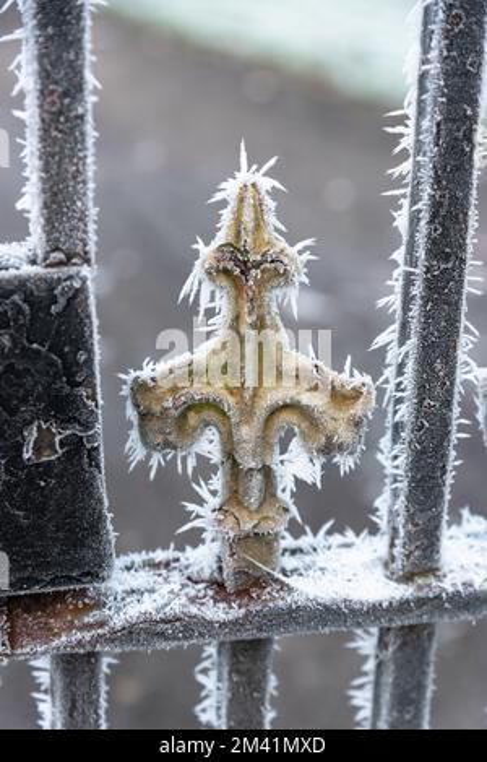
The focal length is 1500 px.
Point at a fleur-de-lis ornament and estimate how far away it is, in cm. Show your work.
Pixel: (249, 379)
Opposite edges: (242, 145), (249, 584)
Apparent span = √((249 − 242)² + (584 − 145)²) = 439 px
Real span ≈ 13.5 cm
Distance = focal length × real span / apparent span = 1500 × 13.5 / 439 = 46.1 cm
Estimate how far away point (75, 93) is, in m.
0.42
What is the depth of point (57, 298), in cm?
43.5
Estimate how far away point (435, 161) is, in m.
0.45
